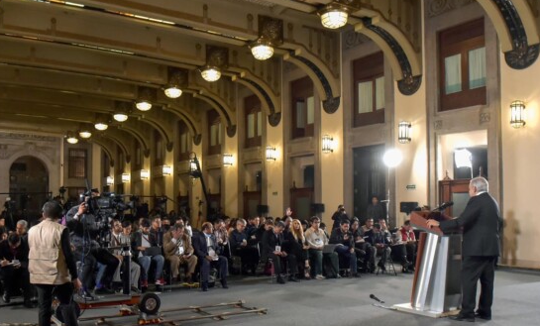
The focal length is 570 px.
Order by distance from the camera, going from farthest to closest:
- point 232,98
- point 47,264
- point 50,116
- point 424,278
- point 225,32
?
point 50,116, point 232,98, point 225,32, point 424,278, point 47,264

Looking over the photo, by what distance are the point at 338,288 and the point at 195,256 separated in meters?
2.60

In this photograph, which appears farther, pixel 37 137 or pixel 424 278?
pixel 37 137

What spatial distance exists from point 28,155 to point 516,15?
28.3 metres

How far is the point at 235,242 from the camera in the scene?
12175 millimetres

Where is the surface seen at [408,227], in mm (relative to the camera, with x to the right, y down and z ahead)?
(3048, 1417, 12850)

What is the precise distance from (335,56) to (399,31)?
10.1ft

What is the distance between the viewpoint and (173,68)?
1875cm

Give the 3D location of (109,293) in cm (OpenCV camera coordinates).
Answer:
(-272, 222, 956)

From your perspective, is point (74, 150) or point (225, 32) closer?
point (225, 32)

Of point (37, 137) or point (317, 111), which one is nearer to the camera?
point (317, 111)

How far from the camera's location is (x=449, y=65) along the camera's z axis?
533 inches

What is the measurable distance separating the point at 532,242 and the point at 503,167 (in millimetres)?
1573

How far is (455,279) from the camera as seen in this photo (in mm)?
6570

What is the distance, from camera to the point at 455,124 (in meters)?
13.0

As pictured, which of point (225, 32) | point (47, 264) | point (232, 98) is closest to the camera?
point (47, 264)

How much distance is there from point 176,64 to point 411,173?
7.73m

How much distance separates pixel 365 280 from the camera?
1087 cm

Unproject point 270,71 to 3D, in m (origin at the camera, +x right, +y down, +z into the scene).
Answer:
(-0.01, -2.95, 18.34)

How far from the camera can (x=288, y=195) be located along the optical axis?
18.0 m

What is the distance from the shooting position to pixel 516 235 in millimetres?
11917

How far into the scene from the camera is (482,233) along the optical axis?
6.03 meters

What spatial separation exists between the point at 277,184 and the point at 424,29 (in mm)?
6926
